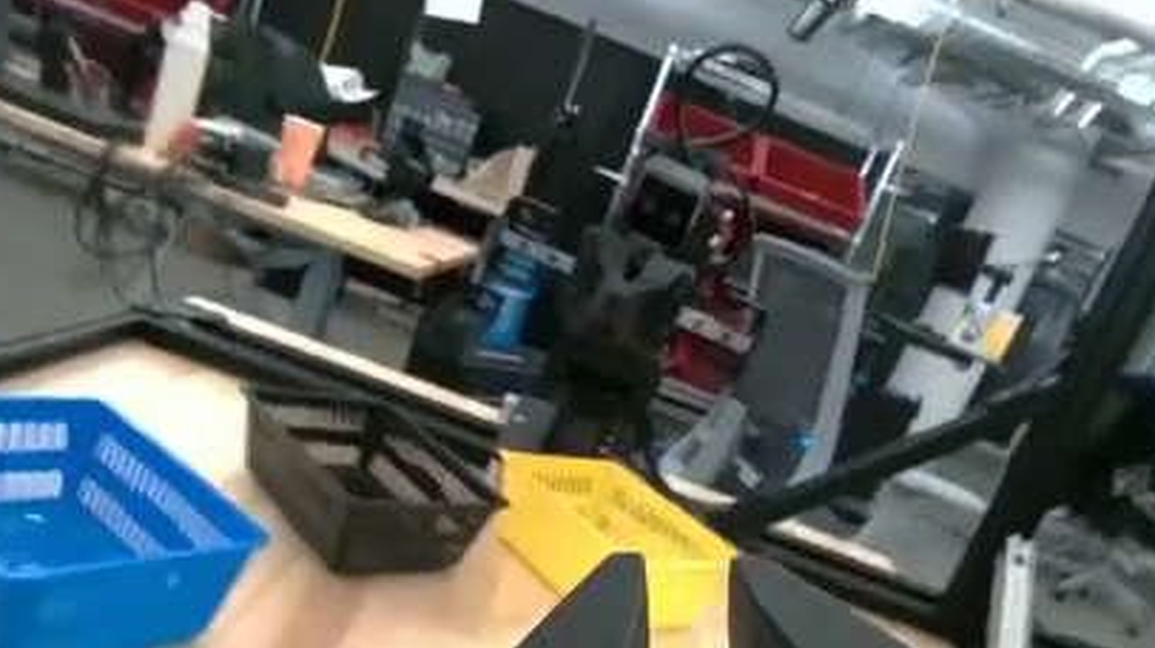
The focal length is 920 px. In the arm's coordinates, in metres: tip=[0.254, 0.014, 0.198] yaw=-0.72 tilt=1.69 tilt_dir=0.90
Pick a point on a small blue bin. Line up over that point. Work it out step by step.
Small blue bin: pixel (27, 532)
Where the gripper would land: below the image
Gap right in the image ~ -0.236 m
Gap up in the image ~ 0.307 m
Image right, in the arm's axes = (cos(yaw), sin(yaw)) = (cos(-0.72), sin(-0.72)) = (0.752, -0.659)
Image up, in the arm's axes = (-sin(yaw), cos(yaw)) = (0.659, 0.752)
Move = gap right * image right + gap up * image up = -0.236 * (0.752, -0.659) + 0.307 * (0.659, 0.752) = (0.025, 0.386) m
Target = tip + move = (0.254, 0.014) + (0.025, 0.386) = (0.279, 0.400) m
Distance to move = sqrt(0.025**2 + 0.386**2) = 0.387 m
Already lined up (within 0.02 m)? 0.387 >= 0.02, so no
